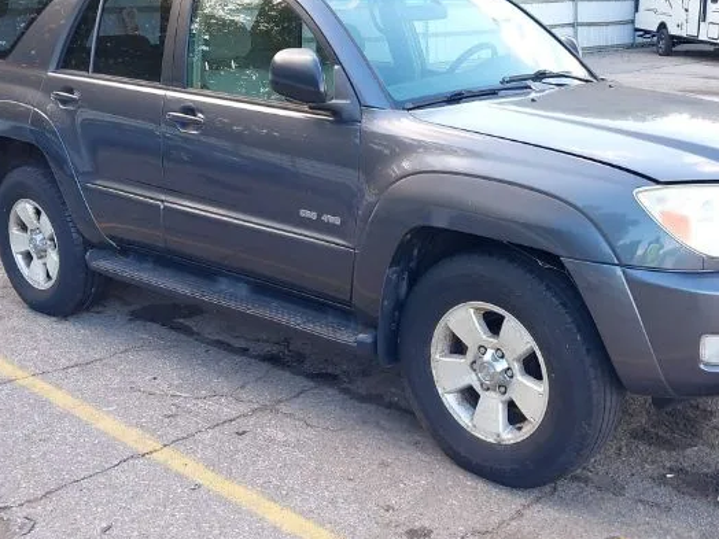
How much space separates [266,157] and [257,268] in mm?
506

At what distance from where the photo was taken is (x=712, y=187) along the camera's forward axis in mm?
3108

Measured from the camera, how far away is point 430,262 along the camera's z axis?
12.2ft

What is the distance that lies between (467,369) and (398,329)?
36cm

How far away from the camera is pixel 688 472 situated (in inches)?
143

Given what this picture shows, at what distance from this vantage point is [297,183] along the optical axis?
3.97 meters

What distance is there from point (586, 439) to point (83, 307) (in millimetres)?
3142

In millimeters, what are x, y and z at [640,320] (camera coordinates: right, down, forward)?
(887, 161, 3059)

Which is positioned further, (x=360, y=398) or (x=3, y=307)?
(x=3, y=307)

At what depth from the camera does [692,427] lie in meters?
3.98

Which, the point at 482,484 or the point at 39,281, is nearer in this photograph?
the point at 482,484

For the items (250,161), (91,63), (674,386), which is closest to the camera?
(674,386)

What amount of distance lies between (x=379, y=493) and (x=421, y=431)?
20.6 inches

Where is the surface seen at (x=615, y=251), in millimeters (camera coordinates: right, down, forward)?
(811, -56, 3060)

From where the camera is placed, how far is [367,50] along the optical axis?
394cm

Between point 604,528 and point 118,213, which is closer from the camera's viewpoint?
point 604,528

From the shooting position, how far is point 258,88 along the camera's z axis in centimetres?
416

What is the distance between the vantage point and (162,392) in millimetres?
4506

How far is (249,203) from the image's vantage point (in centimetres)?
418

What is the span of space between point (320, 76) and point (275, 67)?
0.58ft

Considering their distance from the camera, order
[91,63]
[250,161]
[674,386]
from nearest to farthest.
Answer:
[674,386] < [250,161] < [91,63]

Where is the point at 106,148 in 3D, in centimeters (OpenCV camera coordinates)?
(-123, -59, 482)

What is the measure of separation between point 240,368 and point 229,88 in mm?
1349
